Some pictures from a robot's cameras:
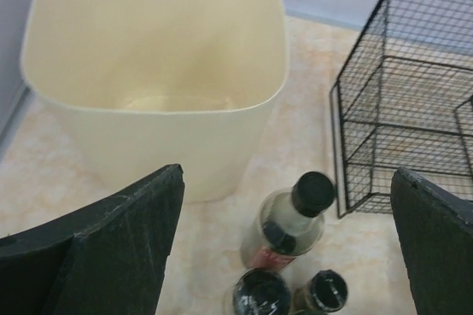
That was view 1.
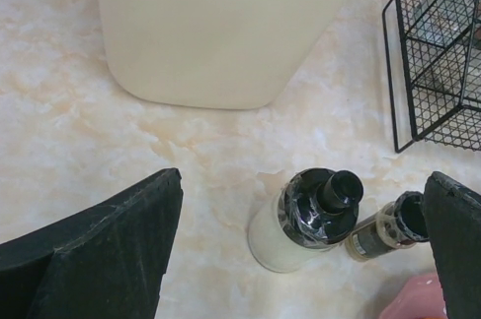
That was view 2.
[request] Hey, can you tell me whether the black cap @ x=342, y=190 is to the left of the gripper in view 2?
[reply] no
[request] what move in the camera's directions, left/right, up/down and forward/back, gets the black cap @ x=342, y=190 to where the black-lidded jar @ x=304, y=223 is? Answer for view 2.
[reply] left 25 millimeters, down 25 millimeters and forward 16 millimeters
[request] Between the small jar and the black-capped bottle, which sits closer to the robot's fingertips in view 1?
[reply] the black-capped bottle
